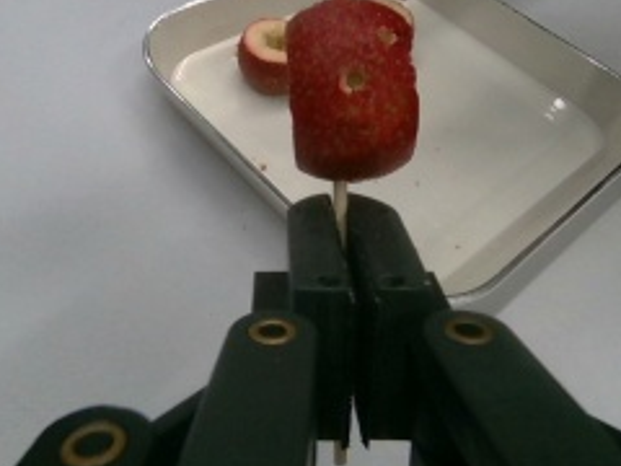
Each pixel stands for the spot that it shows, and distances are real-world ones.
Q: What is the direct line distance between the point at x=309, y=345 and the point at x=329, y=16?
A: 5.2 centimeters
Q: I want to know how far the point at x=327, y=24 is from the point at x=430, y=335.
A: 5.1 centimeters
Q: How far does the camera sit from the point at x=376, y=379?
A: 7.8 centimeters
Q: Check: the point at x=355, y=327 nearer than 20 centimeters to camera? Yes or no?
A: yes
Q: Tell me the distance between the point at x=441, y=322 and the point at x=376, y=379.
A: 1.2 centimeters
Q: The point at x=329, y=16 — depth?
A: 8.9 centimeters
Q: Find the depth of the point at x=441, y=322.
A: 7.3 centimeters
